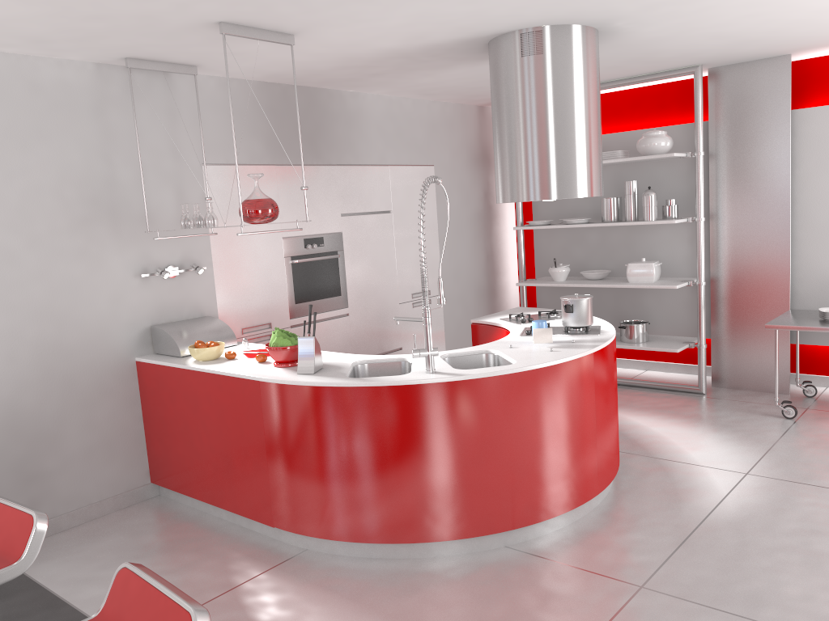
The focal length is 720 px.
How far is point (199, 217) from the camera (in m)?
4.081
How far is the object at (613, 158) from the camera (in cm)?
604.5
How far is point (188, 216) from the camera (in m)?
4.003
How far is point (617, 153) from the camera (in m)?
6.023
